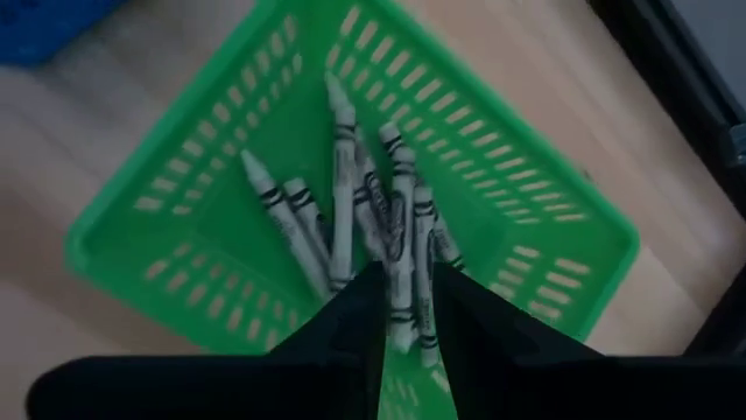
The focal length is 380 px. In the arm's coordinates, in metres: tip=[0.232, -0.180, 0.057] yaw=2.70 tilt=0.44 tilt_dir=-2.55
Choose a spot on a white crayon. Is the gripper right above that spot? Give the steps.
White crayon: pixel (423, 191)
Where the gripper would land: (370, 258)
Error right in the picture ≈ 0.021 m
Error up in the picture ≈ 0.028 m
Picture right, in the arm's axes = (cos(yaw), sin(yaw)) = (cos(2.70), sin(2.70)) = (-0.904, 0.427)
Picture up, in the arm's axes = (-sin(yaw), cos(yaw)) = (-0.427, -0.904)
Move = error right × picture right + error up × picture up = 0.021 × (-0.904, 0.427) + 0.028 × (-0.427, -0.904) = (-0.031, -0.016) m
Target = tip + move = (0.232, -0.180) + (-0.031, -0.016) = (0.201, -0.196) m
Length of the move = √((-0.031)² + (-0.016)²) = 0.035 m
Lined up (within 0.02 m)? 0.035 ≥ 0.02, so no
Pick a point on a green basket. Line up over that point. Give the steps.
Green basket: pixel (175, 240)
Where the gripper would land: (370, 258)
Error right in the picture ≈ -0.075 m
Error up in the picture ≈ 0.008 m
Picture right, in the arm's axes = (cos(yaw), sin(yaw)) = (cos(2.70), sin(2.70)) = (-0.904, 0.427)
Picture up, in the arm's axes = (-sin(yaw), cos(yaw)) = (-0.427, -0.904)
Move = error right × picture right + error up × picture up = -0.075 × (-0.904, 0.427) + 0.008 × (-0.427, -0.904) = (0.064, -0.039) m
Target = tip + move = (0.232, -0.180) + (0.064, -0.039) = (0.296, -0.219) m
Length of the move = √(0.064² + (-0.039)²) = 0.075 m
Lined up before the move (within 0.02 m)? 0.075 ≥ 0.02, so no
